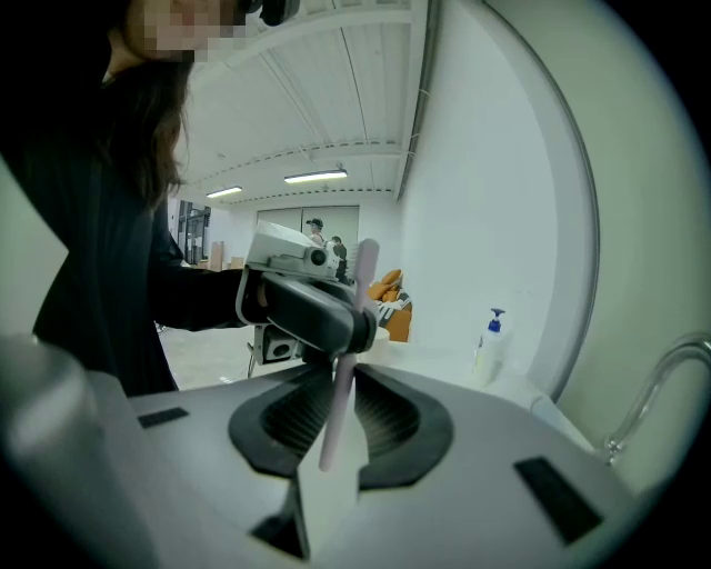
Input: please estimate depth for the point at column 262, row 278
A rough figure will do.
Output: About 5 in
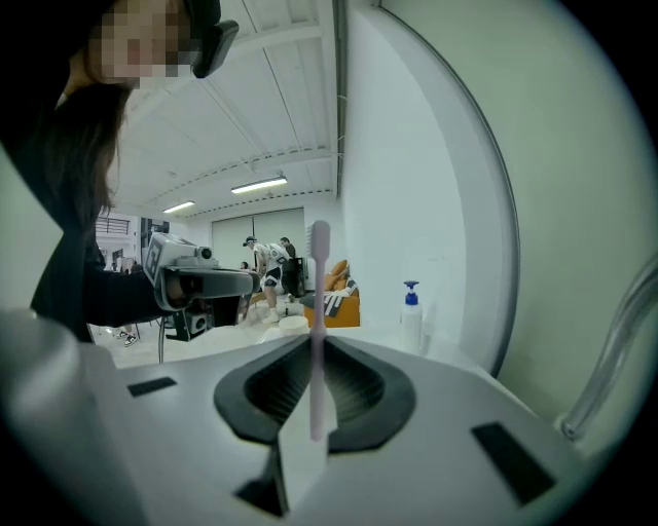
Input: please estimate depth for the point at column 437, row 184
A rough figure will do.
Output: About 12 in
